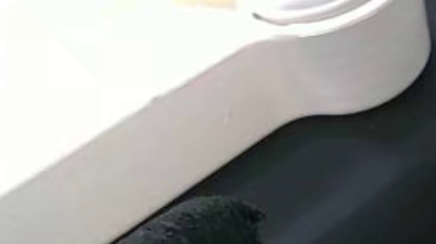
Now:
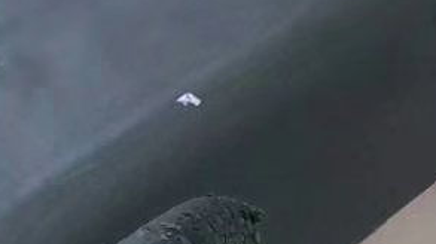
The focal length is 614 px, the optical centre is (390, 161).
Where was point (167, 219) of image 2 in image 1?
on the gripper
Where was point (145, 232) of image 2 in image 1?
on the gripper
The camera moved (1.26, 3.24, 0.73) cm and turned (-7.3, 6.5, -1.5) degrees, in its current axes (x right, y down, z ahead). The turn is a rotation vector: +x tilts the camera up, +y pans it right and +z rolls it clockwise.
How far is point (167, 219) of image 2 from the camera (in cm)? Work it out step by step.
In image 1: it moves with the camera, so can't triangulate
Depth ≈ 8.4 cm
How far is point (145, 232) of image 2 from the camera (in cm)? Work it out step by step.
In image 1: it moves with the camera, so can't triangulate
Depth ≈ 7.9 cm
